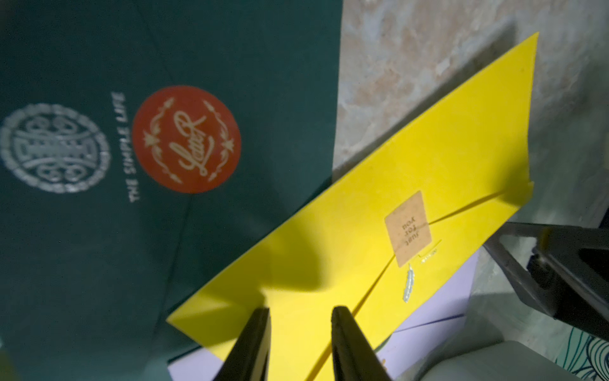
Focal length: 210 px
Distance from the fingertips to the dark green envelope located at (184, 138): 8 cm.
